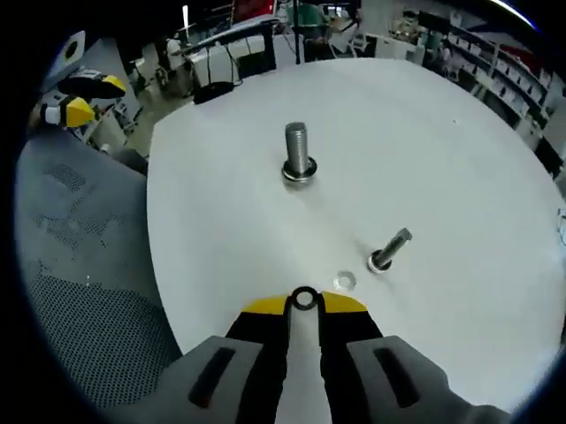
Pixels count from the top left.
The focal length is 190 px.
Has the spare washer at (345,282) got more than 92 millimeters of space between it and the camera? Yes
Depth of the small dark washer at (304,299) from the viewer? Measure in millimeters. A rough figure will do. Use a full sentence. The distance between the lens and the small dark washer at (304,299) is 121 millimeters.
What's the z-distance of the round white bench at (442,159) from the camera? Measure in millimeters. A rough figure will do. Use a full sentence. Measured from the camera, the round white bench at (442,159) is 209 millimeters away.
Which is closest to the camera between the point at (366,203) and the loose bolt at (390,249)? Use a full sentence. Of the loose bolt at (390,249) and the point at (366,203), the one nearer the lens is the loose bolt at (390,249).
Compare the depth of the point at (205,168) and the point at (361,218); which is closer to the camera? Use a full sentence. The point at (205,168) and the point at (361,218) differ in depth, and the closer of them is the point at (361,218).
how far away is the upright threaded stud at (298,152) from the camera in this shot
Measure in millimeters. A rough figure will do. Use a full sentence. The camera sees the upright threaded stud at (298,152) at a depth of 164 millimeters.
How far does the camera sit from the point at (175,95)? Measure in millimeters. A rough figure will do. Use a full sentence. The estimated depth of the point at (175,95) from the camera is 2678 millimeters.
